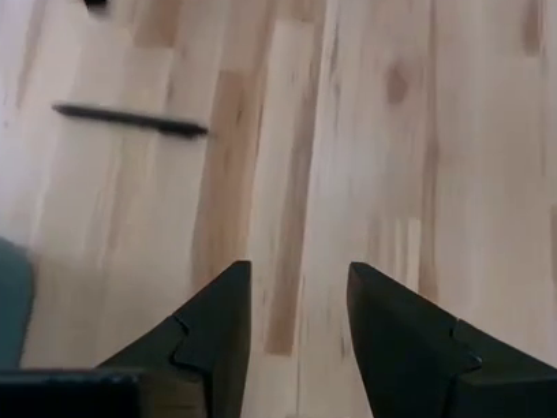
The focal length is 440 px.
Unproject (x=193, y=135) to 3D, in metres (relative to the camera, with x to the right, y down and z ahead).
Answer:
(-0.074, -0.063, 0.379)

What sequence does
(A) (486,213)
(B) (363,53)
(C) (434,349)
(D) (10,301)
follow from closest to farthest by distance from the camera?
(C) (434,349) < (D) (10,301) < (A) (486,213) < (B) (363,53)

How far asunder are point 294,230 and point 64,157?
214mm

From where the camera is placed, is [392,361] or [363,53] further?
[363,53]

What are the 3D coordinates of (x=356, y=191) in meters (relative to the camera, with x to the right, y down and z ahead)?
(0.062, -0.014, 0.355)

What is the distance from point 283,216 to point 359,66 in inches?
5.77

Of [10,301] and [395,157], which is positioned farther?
[395,157]

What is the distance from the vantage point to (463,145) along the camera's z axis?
1.167ft

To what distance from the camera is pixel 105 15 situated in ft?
1.372

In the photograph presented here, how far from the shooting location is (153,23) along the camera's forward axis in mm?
410

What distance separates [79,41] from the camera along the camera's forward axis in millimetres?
414

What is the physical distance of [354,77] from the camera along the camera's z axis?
37.9cm

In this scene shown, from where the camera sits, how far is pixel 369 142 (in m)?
0.364

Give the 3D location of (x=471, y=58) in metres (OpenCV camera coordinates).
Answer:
(0.162, -0.127, 0.373)

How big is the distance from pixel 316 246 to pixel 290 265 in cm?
2.5

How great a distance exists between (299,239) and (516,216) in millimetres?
166

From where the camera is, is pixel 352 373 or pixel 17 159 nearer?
pixel 352 373

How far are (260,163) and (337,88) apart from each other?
9.3cm

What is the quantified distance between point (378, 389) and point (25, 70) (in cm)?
45.0

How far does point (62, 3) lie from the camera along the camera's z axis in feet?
1.400

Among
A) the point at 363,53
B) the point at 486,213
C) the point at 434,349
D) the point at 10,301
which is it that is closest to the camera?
the point at 434,349

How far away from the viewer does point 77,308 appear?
13.93 inches

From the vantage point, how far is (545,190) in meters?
0.342
